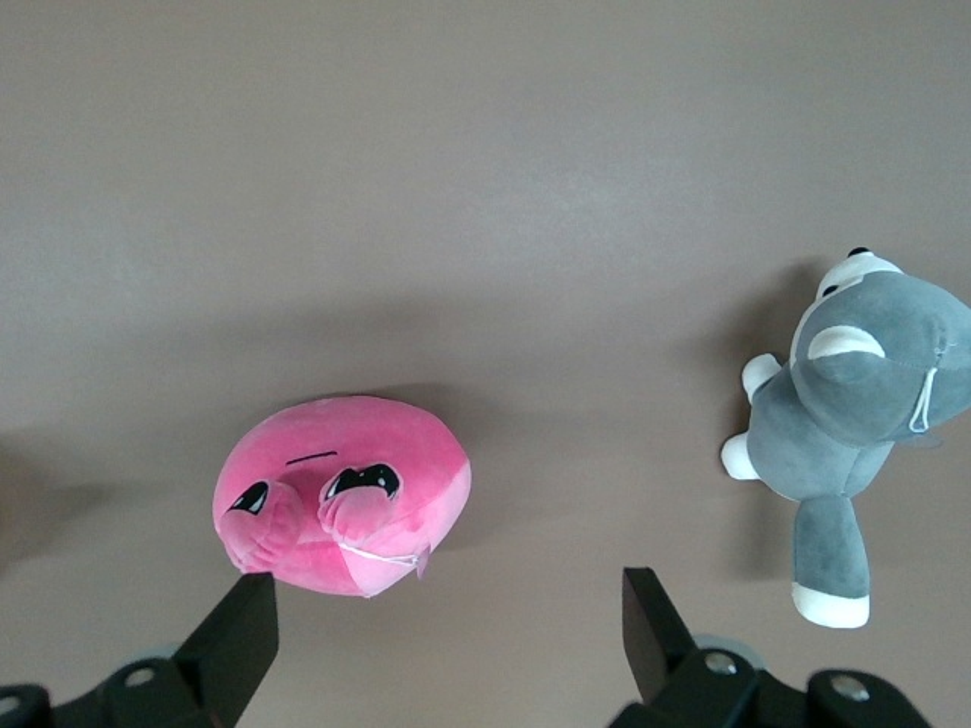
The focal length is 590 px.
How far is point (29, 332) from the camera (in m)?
0.49
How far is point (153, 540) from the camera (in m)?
0.53
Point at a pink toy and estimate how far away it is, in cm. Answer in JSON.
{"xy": [339, 493], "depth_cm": 33.4}
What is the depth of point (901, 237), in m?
0.48
